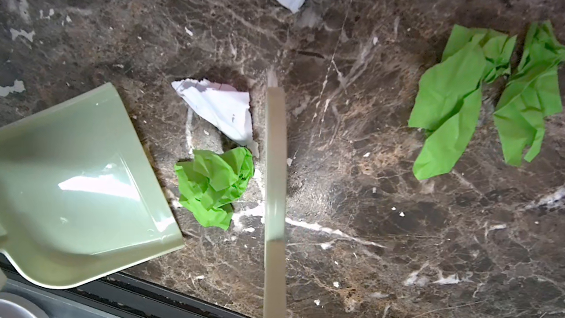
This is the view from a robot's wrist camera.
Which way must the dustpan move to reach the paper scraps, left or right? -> right
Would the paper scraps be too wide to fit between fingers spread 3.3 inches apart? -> No
